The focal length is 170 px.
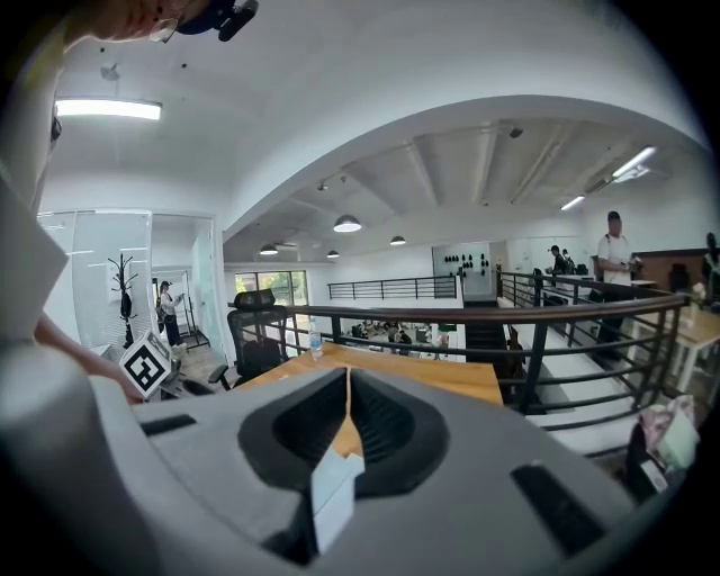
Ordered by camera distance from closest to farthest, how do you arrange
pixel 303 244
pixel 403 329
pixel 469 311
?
pixel 469 311
pixel 303 244
pixel 403 329

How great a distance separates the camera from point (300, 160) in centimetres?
122.9

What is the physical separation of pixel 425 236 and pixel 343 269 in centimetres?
406.2

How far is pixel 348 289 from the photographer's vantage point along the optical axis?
821.9 cm

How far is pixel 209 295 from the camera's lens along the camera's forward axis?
92.08 inches

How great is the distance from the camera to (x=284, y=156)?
1.360 m

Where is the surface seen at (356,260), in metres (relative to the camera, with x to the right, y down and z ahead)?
(0.280, -1.274, 7.915)

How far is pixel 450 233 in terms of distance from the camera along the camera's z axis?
221.00 inches

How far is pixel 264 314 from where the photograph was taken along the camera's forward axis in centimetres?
137.5

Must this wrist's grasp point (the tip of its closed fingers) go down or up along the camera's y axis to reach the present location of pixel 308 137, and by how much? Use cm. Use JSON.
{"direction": "up", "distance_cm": 134.3}

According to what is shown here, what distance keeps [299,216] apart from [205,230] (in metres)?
3.477

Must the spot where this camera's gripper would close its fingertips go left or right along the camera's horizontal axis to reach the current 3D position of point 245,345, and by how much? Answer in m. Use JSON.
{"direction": "left", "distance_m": 0.883}

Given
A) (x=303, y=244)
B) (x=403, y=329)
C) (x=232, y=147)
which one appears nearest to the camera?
(x=232, y=147)

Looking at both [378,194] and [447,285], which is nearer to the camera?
[378,194]

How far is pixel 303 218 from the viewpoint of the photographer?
556.0 cm

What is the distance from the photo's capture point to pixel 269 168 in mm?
1501

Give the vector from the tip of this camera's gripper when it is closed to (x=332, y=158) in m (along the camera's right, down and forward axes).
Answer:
(-0.129, -1.055, 1.019)

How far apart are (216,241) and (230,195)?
0.785 m

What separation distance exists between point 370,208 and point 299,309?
496.6 cm

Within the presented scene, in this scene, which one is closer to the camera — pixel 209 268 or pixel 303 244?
pixel 209 268

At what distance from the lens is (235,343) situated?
4.152 feet

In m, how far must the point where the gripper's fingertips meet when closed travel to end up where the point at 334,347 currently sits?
1.014

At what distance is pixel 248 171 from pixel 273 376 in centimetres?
244.2

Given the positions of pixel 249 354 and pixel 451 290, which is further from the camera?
pixel 451 290

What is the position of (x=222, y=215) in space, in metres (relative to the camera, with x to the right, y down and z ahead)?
(-2.012, -1.137, 2.189)

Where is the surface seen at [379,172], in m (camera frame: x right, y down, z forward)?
(0.707, -2.739, 3.569)

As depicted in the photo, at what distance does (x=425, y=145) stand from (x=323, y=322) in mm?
6656
